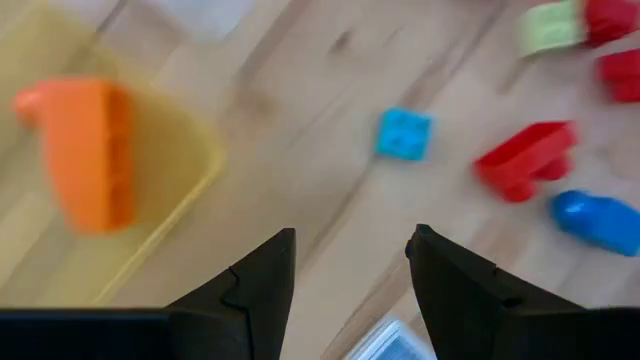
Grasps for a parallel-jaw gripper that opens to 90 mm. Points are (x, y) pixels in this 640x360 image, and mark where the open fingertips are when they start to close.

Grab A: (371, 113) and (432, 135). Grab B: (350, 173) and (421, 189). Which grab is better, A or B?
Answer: A

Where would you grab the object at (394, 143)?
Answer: [[363, 126], [432, 146]]

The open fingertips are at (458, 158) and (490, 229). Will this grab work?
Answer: No

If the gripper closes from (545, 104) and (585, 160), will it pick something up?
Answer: No

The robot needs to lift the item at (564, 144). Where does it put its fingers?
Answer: [[502, 130], [538, 198]]

